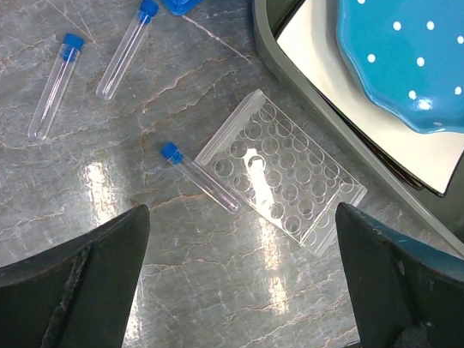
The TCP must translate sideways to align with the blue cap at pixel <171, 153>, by six centimetres left.
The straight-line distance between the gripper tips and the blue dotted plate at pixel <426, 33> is twenty-five centimetres.
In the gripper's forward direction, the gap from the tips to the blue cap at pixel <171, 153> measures ten centimetres.
